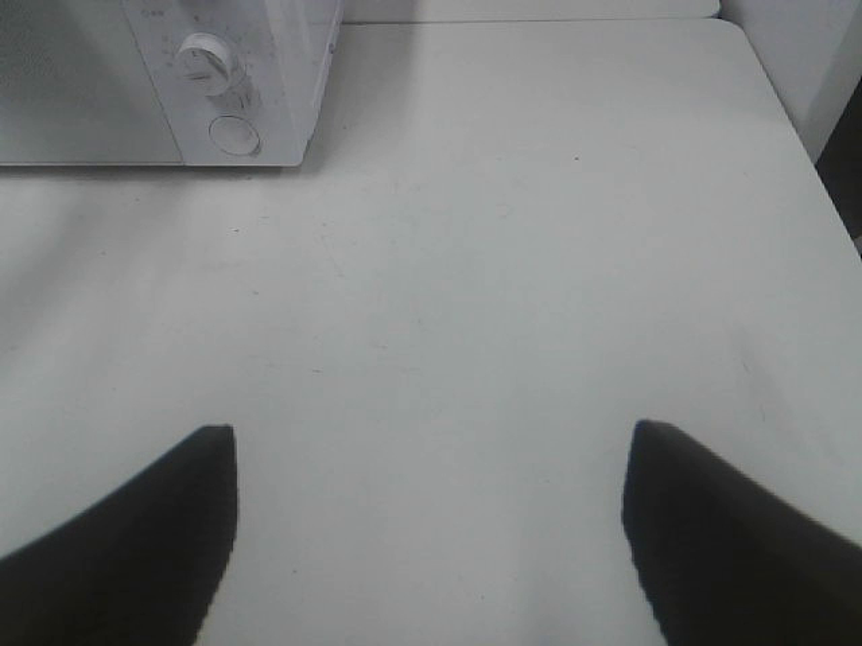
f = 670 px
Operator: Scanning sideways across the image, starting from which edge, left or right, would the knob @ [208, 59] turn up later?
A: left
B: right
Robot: B: right
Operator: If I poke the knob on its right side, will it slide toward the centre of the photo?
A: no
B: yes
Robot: A: no
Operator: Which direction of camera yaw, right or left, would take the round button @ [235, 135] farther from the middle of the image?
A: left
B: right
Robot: B: right
